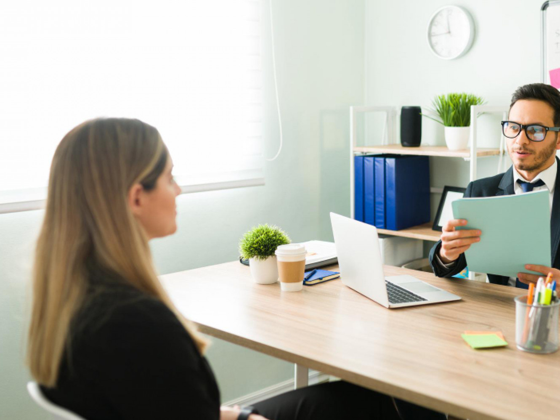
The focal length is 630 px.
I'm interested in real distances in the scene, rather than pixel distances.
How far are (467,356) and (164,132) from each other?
1700 mm

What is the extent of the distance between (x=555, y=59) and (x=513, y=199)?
53.4 inches

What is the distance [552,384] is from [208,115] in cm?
194

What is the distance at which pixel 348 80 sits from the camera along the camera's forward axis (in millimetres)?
3365

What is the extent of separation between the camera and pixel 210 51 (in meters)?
2.76

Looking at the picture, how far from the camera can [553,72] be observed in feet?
8.70

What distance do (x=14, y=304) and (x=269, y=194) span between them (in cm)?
123

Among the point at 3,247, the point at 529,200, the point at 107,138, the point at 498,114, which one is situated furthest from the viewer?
the point at 498,114

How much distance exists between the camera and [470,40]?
9.61ft

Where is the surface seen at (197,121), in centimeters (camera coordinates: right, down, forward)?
(-35, -38, 273)

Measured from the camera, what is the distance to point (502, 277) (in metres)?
2.10

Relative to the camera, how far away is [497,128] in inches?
112

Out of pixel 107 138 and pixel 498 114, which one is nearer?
pixel 107 138

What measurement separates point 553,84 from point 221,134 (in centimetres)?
146

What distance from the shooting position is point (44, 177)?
91.8 inches

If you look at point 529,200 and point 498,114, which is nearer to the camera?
point 529,200

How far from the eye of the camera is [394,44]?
3276mm

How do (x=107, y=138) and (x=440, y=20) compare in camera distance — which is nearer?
(x=107, y=138)

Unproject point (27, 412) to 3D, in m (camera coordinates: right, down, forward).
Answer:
(-0.91, 0.74, 2.38)

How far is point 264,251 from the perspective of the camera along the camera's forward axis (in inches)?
77.1

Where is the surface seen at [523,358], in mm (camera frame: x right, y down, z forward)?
(510, 312, 1298)

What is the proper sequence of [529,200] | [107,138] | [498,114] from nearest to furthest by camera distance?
[107,138], [529,200], [498,114]

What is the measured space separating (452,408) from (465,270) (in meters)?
1.76
